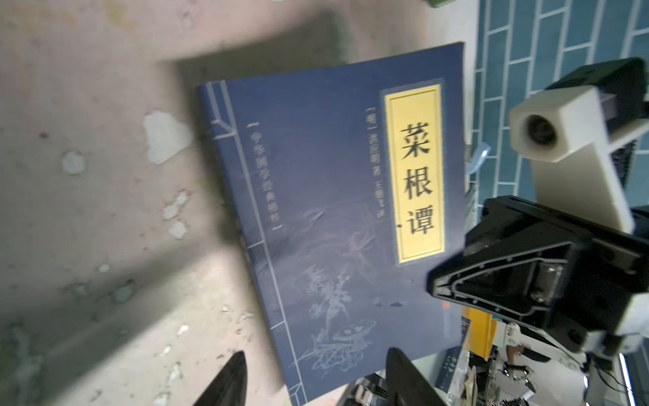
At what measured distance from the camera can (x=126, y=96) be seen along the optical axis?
92 millimetres

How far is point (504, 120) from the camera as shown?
0.60 meters

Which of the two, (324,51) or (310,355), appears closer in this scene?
(310,355)

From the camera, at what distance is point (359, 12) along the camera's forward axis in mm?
203

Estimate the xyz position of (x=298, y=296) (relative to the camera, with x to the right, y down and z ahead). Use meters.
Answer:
(-0.014, 0.048, 0.127)

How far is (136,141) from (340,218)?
0.308 feet

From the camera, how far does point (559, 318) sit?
0.438 feet

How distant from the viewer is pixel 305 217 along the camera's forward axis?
0.12 meters

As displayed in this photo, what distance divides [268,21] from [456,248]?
16.3cm

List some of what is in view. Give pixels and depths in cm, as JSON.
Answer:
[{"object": "blue book", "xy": [317, 208], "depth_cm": 12.2}]

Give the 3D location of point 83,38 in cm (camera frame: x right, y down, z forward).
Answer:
(-8.1, -5.2, 8.3)

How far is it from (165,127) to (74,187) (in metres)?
0.04

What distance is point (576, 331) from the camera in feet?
0.43

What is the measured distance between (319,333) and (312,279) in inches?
1.33

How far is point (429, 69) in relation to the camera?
0.12 m

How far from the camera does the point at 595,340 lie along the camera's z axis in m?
0.13

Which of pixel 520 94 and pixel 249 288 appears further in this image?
pixel 520 94

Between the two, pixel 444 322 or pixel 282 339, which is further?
pixel 444 322
